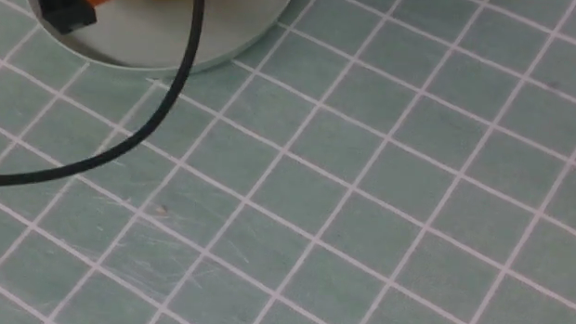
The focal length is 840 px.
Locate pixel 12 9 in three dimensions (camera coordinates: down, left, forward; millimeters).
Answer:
(-104, 188, 577)

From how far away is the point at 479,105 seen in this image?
0.52 metres

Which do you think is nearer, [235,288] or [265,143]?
[235,288]

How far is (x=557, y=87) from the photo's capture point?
0.52 meters

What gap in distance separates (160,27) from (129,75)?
0.04 m

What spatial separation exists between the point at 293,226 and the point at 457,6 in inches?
7.55

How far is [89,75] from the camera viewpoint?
544mm

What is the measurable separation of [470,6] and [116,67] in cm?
23.1

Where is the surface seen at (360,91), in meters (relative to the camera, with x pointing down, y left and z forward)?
(-0.044, -0.045, 0.527)

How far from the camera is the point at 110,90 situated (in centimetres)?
53.7

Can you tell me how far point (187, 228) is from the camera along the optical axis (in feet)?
1.58

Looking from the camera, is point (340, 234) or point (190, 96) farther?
point (190, 96)

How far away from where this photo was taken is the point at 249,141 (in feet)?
1.68

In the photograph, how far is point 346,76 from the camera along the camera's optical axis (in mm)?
534

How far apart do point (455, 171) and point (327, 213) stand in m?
0.08

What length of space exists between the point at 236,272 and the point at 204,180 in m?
0.06

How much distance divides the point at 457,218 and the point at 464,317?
0.194 ft

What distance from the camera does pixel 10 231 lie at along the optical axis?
48.7 centimetres

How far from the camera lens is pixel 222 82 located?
0.54 meters

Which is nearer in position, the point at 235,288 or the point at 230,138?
the point at 235,288

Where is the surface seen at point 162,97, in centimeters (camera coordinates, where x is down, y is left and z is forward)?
(-4.0, 7.9, 53.1)
